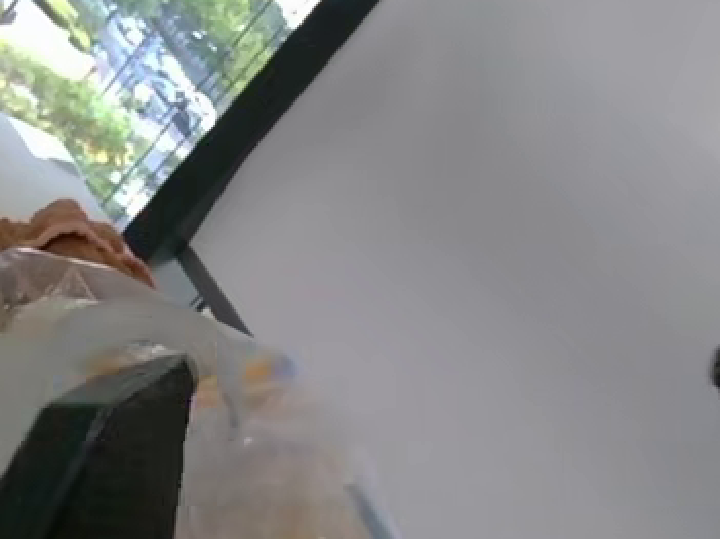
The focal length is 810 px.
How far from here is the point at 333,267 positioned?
0.828m

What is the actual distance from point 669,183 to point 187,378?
63.3cm

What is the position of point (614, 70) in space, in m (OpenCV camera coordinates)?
(0.216, -0.168, 0.715)

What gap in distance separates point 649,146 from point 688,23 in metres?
0.103

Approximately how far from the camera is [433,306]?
76.1 cm

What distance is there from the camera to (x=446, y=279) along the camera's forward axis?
760 mm

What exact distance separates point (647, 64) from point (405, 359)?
12.93 inches

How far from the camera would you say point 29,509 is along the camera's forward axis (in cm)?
6.3

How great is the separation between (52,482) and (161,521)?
2.5 centimetres

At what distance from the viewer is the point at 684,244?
0.650 m

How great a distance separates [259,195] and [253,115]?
87mm

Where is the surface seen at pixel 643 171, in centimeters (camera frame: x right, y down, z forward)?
(23.2, -7.9, 68.3)

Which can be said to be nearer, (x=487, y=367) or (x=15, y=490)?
(x=15, y=490)

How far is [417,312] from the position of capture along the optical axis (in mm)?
768

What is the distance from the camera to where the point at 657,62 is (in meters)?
0.695

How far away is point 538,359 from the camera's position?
0.692 meters

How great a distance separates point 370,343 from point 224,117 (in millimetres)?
302

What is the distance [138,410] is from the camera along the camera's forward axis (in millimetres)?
83

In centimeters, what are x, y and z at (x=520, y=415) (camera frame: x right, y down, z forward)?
(13.6, 12.4, 68.9)
